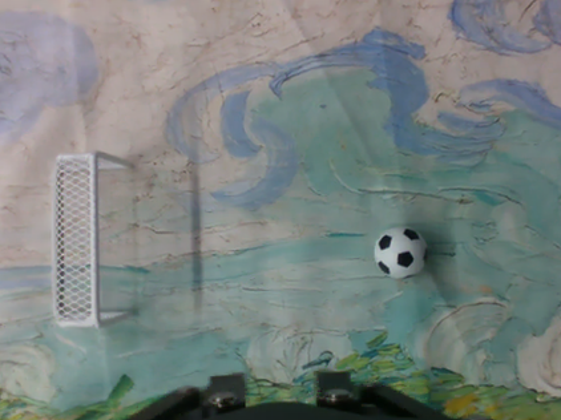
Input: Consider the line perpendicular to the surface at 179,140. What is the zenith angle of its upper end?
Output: ~0°
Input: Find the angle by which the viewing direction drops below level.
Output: ~82°
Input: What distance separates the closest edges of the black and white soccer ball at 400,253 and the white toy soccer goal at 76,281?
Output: ~16.4 cm
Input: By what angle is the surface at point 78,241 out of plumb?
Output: ~83°
